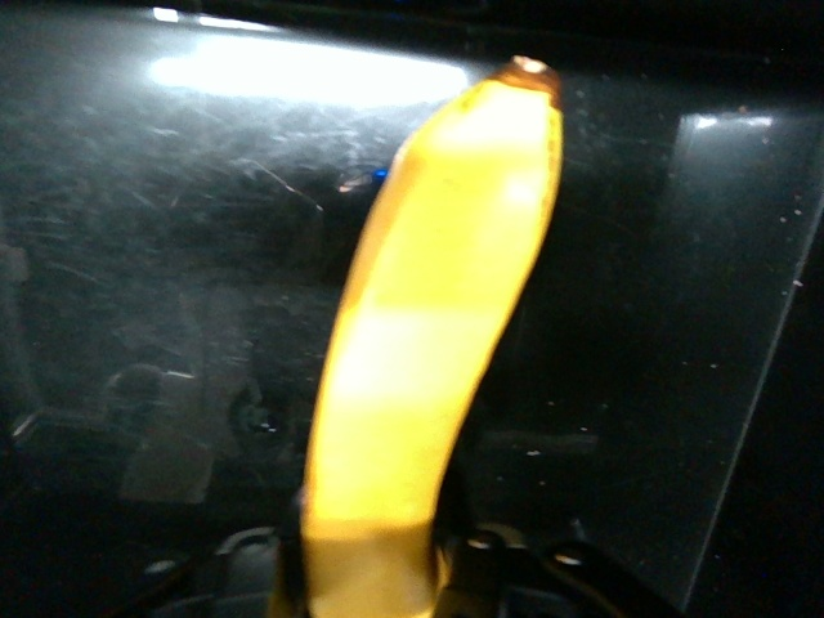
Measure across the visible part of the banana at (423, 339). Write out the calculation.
Real size ≈ 3.3 cm
Endpoints: (338, 314), (490, 359)
Size in the image = √((490 − 338)² + (359 − 314)²) = 159 px
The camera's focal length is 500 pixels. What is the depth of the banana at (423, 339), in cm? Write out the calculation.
Distance from the camera = focal length × real size ÷ size in the image = 500 × 3.3 ÷ 159 = 10.4 cm
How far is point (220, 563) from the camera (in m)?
0.111
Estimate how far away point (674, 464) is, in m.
0.153
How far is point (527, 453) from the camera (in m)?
0.151
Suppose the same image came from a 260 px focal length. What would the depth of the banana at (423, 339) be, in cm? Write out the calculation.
Distance from the camera = focal length × real size ÷ size in the image = 260 × 3.3 ÷ 159 = 5.4 cm
